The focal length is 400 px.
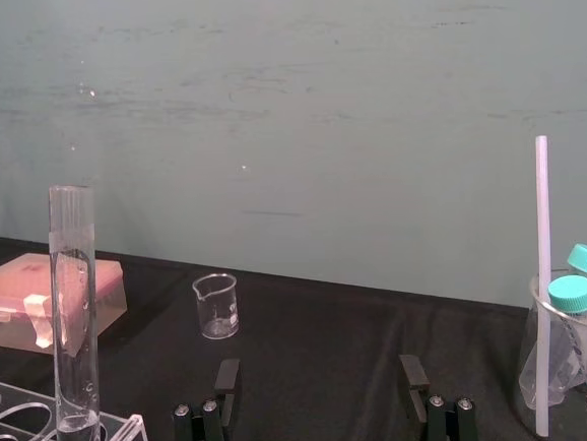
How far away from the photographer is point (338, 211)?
0.726 meters

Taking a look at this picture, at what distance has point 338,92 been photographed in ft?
2.150

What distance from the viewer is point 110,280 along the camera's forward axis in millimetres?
383

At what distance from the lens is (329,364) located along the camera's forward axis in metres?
0.330

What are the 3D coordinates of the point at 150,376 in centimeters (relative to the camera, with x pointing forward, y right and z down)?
(32.4, -11.7, 12.8)

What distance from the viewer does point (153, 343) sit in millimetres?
363

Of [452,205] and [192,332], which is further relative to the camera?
[452,205]

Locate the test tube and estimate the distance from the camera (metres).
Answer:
(72,305), 0.181 metres

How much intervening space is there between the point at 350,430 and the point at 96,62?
0.797 meters

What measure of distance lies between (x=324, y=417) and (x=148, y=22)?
71.3 cm

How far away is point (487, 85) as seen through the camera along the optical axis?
0.585 m

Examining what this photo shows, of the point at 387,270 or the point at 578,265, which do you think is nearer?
the point at 578,265

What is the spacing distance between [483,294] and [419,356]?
42.4 centimetres

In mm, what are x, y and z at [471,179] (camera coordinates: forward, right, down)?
(635, 284, -65)

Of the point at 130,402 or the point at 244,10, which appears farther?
the point at 244,10

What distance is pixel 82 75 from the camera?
0.797 m

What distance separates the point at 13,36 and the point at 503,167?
0.958 m

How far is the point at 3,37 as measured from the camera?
824 mm
